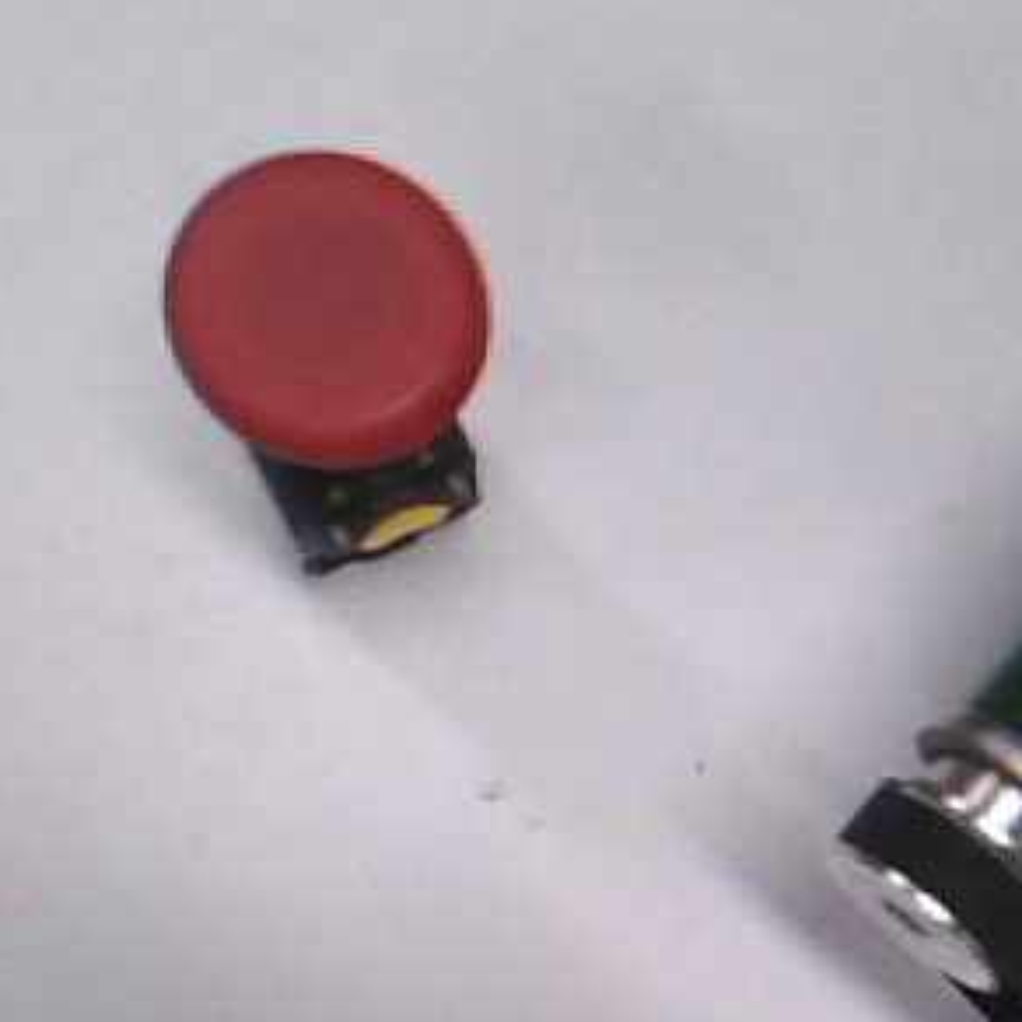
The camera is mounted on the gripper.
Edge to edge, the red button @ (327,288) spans 4 cm.
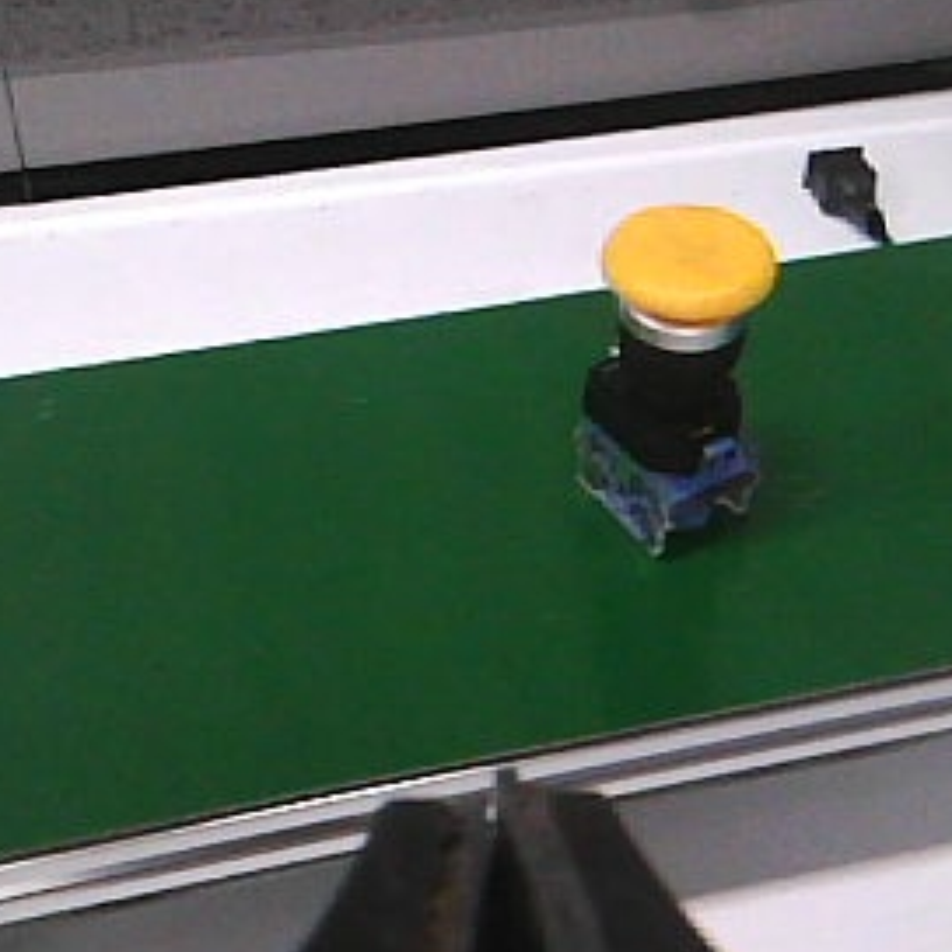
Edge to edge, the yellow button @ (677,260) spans 4 cm.
